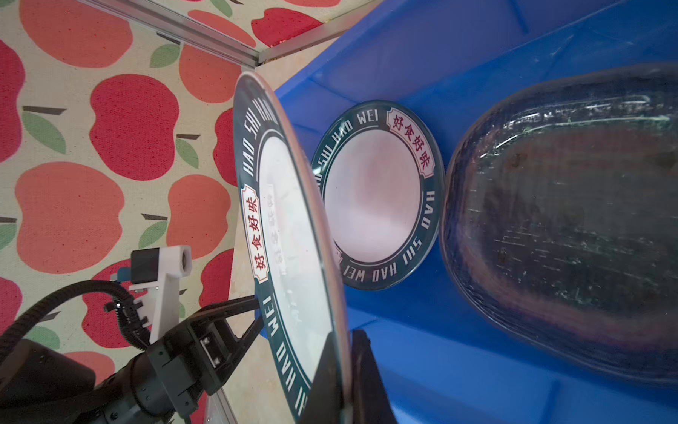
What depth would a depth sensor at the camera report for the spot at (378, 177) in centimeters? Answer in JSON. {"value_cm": 26.4}
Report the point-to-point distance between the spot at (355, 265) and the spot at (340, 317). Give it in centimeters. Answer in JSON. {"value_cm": 20.1}
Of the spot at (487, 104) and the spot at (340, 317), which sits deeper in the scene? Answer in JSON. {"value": "spot at (487, 104)"}
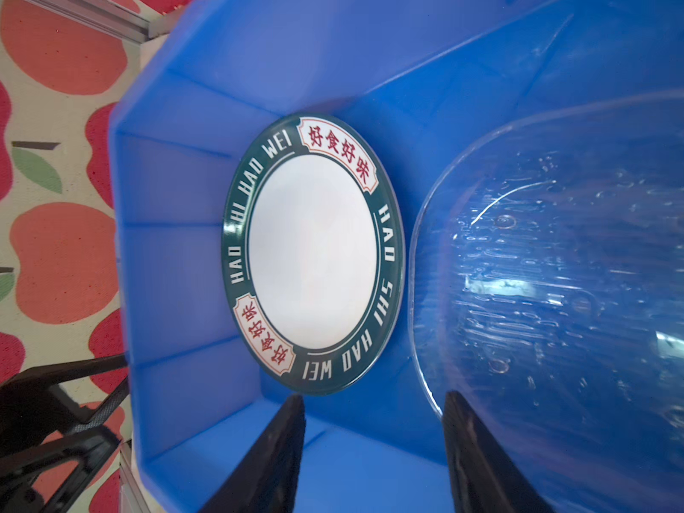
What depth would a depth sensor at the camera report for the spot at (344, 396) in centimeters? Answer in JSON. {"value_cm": 21.0}
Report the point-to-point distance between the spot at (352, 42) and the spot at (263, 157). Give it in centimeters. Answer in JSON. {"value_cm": 11.5}
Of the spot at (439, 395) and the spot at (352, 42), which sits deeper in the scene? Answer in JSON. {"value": "spot at (439, 395)"}
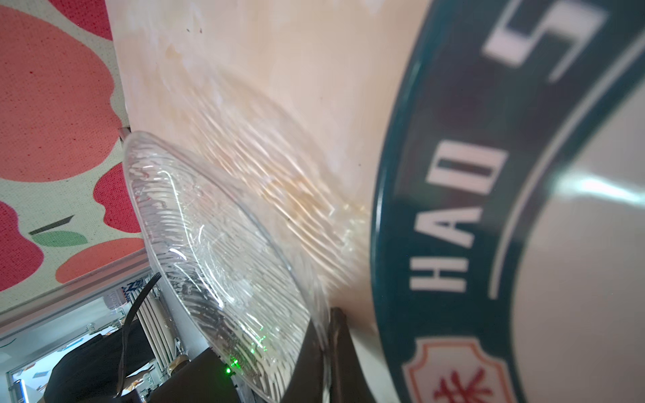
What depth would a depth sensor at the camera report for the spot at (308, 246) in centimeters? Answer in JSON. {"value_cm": 9.5}
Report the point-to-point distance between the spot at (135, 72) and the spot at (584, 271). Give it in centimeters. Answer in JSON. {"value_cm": 26.5}
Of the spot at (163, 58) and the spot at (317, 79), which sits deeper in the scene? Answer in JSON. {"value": "spot at (163, 58)"}
